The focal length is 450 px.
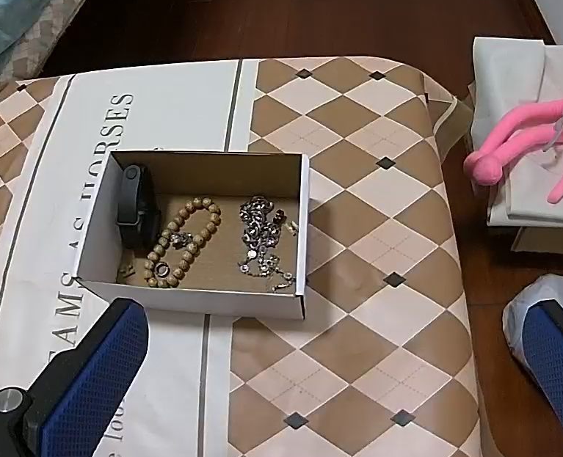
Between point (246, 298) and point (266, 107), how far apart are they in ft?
0.771

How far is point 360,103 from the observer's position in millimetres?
469

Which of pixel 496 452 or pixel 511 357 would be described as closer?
pixel 496 452

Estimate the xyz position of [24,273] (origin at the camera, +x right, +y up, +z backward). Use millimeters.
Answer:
(-263, -52, -408)

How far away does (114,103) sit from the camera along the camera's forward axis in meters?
0.496

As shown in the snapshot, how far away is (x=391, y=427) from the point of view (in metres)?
0.327

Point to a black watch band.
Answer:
(134, 206)

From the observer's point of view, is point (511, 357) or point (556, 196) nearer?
point (556, 196)

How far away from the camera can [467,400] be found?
32.8 cm

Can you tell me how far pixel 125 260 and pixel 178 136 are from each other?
145 millimetres

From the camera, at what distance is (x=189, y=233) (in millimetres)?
409

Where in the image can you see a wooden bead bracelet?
(184,237)

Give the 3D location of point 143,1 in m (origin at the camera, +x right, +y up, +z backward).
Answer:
(-0.463, 0.709, -1.274)

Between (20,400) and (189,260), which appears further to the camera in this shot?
(189,260)

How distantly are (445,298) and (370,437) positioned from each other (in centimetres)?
13.4

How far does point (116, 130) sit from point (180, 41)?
0.815 metres

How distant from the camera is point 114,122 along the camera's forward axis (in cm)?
48.3

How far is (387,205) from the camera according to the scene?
16.27 inches

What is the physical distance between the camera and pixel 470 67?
3.514ft

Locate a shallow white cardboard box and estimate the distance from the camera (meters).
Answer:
[96, 233], 0.359 meters
